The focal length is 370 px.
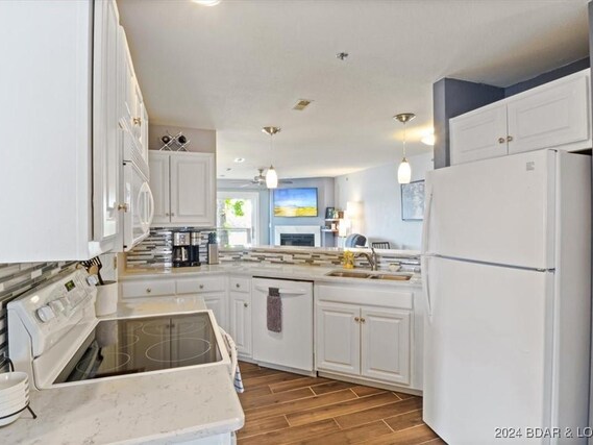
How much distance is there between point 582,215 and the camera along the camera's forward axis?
163 centimetres

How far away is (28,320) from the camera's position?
1104mm

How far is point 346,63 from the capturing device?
2273 millimetres

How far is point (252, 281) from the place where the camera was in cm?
334

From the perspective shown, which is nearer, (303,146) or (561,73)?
(561,73)

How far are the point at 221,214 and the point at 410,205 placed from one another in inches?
209

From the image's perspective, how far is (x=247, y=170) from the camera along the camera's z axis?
725 centimetres

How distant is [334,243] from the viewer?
8.50 m

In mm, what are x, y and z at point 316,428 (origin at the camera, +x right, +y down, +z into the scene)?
(129, 1323, 2341)

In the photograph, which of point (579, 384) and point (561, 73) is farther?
point (561, 73)

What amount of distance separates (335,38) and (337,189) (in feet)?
22.4

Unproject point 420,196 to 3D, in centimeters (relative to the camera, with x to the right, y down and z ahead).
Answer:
(193, -40, 560)

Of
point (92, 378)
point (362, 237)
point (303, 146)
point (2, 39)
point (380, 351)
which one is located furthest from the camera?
point (362, 237)

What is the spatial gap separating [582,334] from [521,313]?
291 millimetres

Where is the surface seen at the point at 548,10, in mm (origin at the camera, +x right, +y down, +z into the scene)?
(1212, -1016, 1712)

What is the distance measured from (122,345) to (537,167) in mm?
1933

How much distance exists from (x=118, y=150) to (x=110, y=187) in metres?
0.21

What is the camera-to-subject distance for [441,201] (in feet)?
7.02

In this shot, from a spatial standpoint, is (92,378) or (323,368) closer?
(92,378)

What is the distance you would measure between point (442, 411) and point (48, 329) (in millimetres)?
2060

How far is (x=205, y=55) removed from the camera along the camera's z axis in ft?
7.21

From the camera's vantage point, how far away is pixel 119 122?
4.07ft

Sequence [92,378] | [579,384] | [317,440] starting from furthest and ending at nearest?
[317,440]
[579,384]
[92,378]
